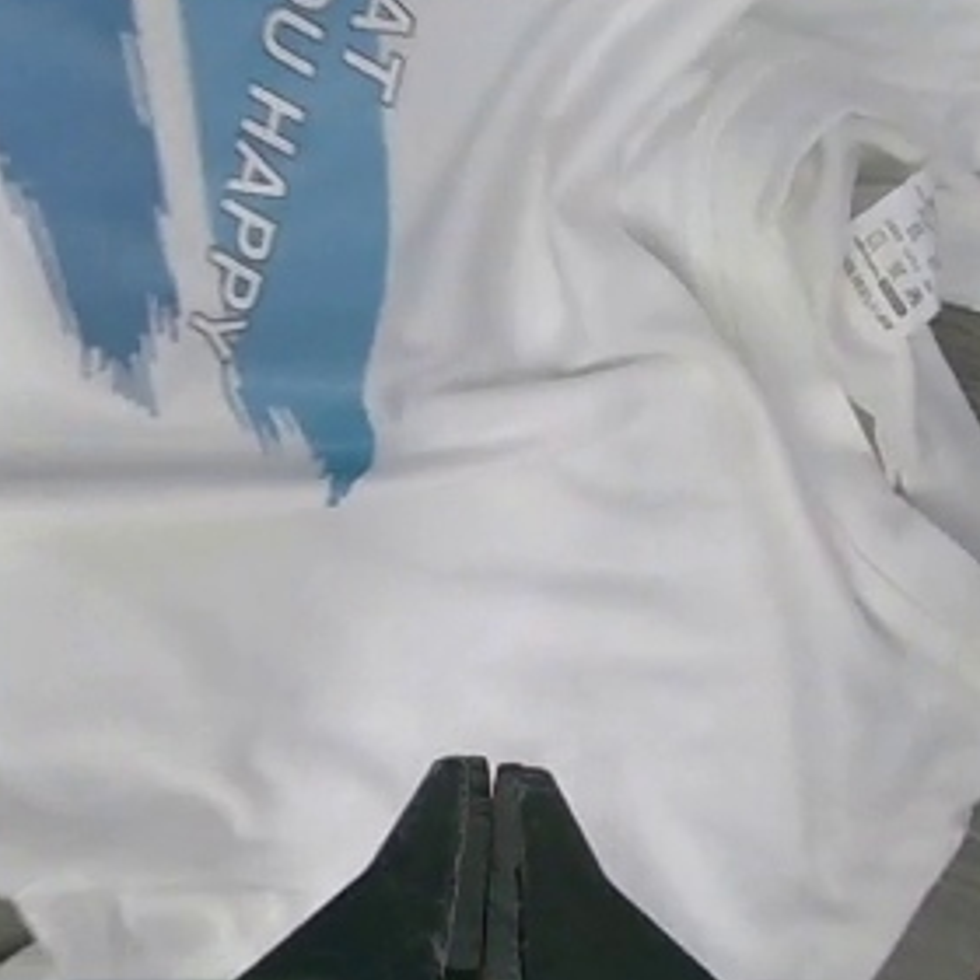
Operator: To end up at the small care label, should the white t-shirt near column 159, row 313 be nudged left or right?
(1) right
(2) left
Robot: 1
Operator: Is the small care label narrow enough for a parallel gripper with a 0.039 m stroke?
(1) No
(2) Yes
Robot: 2
